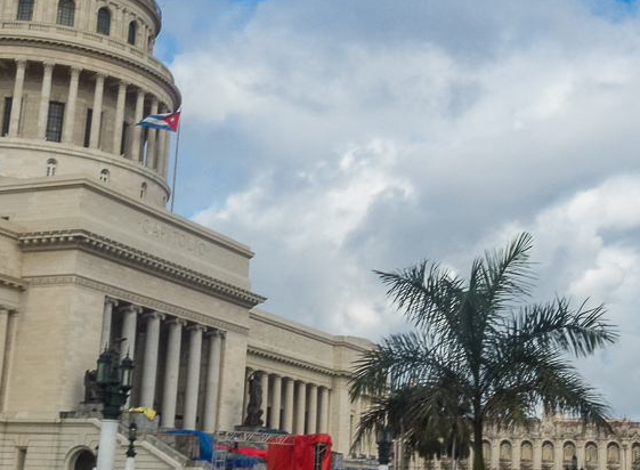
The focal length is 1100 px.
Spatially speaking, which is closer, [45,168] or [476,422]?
[476,422]

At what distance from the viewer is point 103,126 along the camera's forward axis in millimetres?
79676

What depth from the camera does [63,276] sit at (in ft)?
194

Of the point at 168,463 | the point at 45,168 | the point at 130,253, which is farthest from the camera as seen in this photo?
the point at 45,168

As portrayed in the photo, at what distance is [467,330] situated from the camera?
62.4 ft

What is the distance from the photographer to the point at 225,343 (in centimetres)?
7184

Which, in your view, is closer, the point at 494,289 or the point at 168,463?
the point at 494,289

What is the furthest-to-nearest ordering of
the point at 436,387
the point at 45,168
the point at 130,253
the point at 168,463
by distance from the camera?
the point at 45,168 → the point at 130,253 → the point at 168,463 → the point at 436,387

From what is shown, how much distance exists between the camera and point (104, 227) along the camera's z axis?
201 feet

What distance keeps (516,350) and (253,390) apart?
2477 inches

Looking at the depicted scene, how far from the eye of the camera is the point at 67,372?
57.9 metres

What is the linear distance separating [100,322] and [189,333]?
10735 mm

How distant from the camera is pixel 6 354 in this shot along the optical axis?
59.3m

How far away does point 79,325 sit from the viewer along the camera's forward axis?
58.7 m

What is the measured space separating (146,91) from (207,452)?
113 feet

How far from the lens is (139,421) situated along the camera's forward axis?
56171 millimetres

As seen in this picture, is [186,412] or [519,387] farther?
[186,412]

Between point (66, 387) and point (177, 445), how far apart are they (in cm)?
750

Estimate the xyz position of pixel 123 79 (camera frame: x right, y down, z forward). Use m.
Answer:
(-13.59, -10.91, 78.80)

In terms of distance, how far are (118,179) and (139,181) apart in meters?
2.26

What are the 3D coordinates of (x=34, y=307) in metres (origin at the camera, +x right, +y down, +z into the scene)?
(-14.77, 3.77, 59.69)

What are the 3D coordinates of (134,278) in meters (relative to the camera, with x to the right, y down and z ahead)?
(-10.23, 2.43, 62.87)

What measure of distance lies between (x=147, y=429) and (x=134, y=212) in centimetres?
1376
